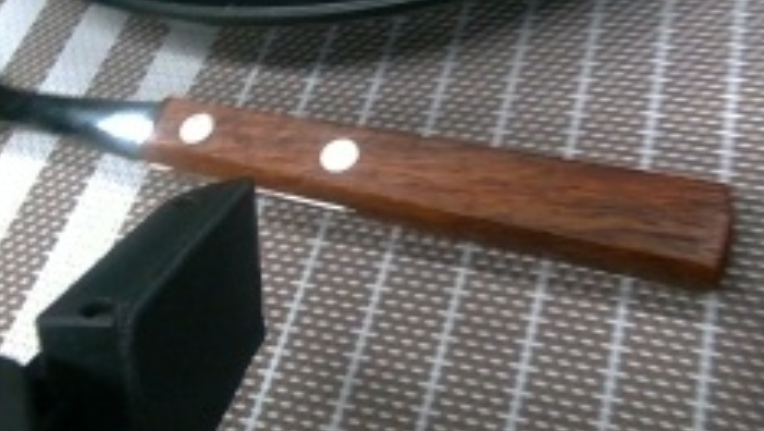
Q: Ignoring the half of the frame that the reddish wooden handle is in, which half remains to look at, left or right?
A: left
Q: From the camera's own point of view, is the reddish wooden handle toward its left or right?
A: right
